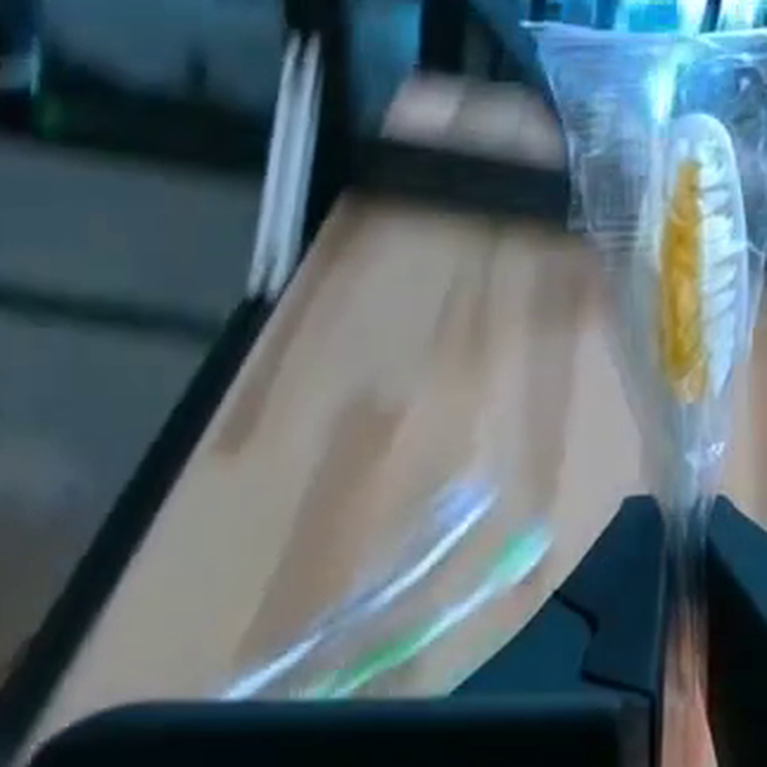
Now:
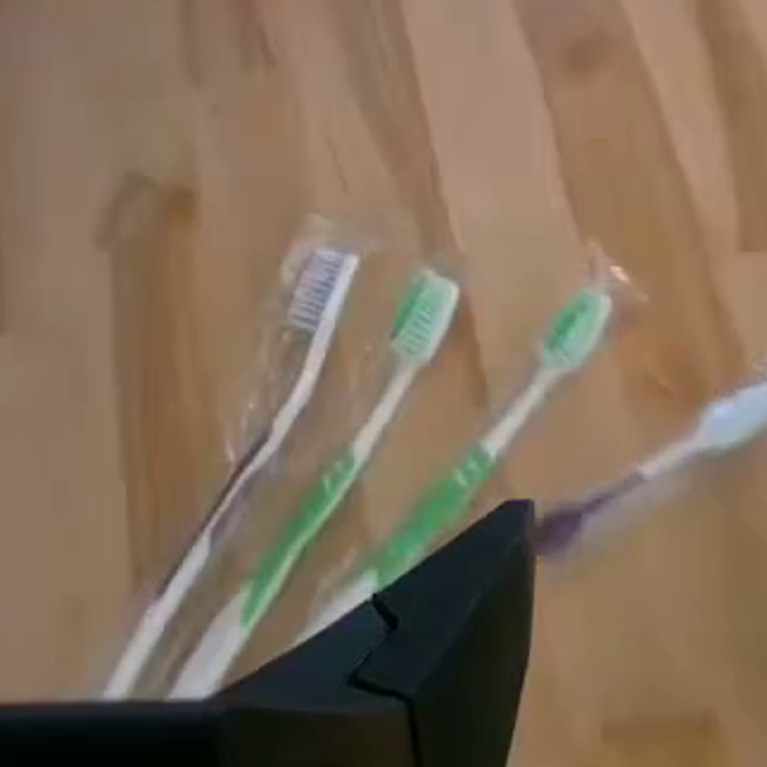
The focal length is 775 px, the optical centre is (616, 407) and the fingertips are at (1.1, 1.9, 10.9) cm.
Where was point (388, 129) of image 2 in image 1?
[541, 428]
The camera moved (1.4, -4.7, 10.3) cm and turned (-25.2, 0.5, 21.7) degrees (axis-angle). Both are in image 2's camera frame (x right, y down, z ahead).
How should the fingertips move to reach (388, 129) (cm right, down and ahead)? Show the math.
Same point in image 1: (541, 428)
Lens distortion: small
Without the rotation = (541, 428) rotated by (25.2, -0.5, -21.7) degrees = (474, 108)
Shift in x = 474 - 388 = 86 px
Pixels from centre = 474 - 616 = -142 px
Depth = (focal length * move right - pixels from centre * move ahead) / shift = (775 * 1.4 - (-142) * 10.3) / 86 = (1085 - (-1462.6)) / 86 = 2547.6 / 86 = 29.6 cm
Right of the camera = (x - centre x) * depth / focal length = (388 - 616) * 29.6 / 775 = -8.7 cm
Down from the camera = (y - centre y) * depth / focal length = (129 - 407) * 29.6 / 775 = -10.6 cm
From the fingertips = (right, down, depth) - fingertips = (-8.7, -10.6, 29.6) - (1.1, 1.9, 10.9) = (-9.8, -12.5, 18.7) cm
Between the fingers? no
